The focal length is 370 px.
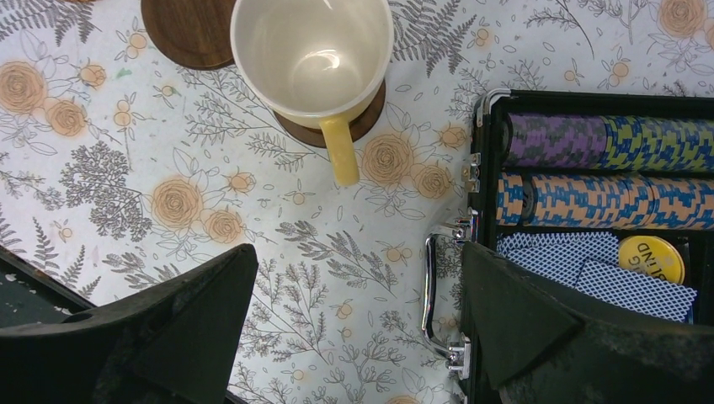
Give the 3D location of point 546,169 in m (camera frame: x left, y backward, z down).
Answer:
(-0.137, -0.266, -0.027)

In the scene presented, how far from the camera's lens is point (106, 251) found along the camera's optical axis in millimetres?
292

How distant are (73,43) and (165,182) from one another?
0.13 meters

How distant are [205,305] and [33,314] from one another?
0.30m

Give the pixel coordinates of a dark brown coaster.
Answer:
(366, 122)

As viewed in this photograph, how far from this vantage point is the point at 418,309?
0.30 m

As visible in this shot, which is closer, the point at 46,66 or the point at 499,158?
the point at 499,158

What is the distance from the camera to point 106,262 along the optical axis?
0.960ft

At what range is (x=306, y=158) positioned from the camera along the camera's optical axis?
29.1 cm

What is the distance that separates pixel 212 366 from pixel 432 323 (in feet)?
0.76

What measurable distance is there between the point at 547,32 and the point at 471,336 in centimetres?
24.6

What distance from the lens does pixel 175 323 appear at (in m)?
0.09

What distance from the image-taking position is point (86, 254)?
29.1cm

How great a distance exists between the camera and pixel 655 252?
28.5 cm

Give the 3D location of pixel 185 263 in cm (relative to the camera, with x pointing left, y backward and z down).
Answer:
(14.2, -29.5, 4.7)

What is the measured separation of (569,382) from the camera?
74 mm

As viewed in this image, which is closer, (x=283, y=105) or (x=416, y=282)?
(x=283, y=105)

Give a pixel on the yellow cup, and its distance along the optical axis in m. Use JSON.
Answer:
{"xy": [311, 55], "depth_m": 0.278}
